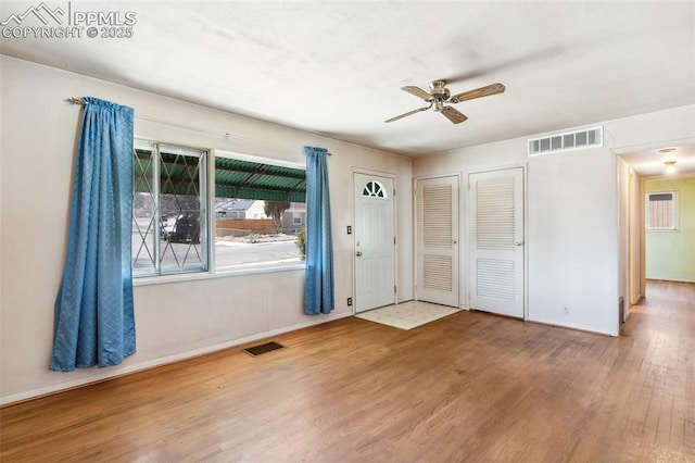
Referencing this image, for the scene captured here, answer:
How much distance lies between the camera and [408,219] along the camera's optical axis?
6125 mm

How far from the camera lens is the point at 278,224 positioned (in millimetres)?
4559

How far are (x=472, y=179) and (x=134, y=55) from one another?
4591 mm

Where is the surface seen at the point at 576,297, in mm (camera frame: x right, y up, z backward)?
(2963, -852, -4375)

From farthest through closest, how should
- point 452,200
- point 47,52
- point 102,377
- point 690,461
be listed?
point 452,200
point 102,377
point 47,52
point 690,461

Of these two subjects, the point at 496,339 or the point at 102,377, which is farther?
the point at 496,339

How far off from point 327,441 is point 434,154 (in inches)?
190

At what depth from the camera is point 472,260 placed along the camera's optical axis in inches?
213

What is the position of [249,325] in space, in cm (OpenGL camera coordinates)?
(-116, -111, -398)

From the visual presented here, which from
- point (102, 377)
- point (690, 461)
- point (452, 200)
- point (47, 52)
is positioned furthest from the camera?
point (452, 200)

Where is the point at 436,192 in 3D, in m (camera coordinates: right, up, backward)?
(1.53, 0.67, -5.84)

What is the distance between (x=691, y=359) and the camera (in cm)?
335

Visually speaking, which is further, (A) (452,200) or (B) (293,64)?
(A) (452,200)

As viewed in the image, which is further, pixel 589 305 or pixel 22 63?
pixel 589 305

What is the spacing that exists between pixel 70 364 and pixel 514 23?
13.5 feet

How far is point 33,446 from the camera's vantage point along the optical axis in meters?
2.10

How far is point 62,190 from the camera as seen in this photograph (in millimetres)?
2783

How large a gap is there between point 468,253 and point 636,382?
277cm

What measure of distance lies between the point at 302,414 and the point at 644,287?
23.4 ft

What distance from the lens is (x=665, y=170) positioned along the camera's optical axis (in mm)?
5598

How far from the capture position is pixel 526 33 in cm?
225

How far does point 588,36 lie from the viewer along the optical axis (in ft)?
7.52

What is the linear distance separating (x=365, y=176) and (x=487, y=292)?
8.62 feet
